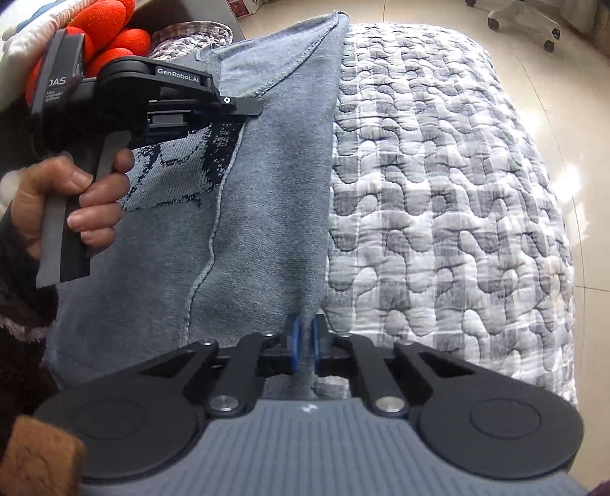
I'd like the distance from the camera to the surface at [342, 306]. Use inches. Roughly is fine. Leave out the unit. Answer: 6
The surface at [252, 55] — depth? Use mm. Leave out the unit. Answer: 281
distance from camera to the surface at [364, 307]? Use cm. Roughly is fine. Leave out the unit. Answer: 16
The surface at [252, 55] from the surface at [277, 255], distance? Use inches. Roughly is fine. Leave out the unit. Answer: 11
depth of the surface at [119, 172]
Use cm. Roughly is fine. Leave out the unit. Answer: 16
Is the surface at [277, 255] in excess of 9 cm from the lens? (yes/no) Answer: Yes
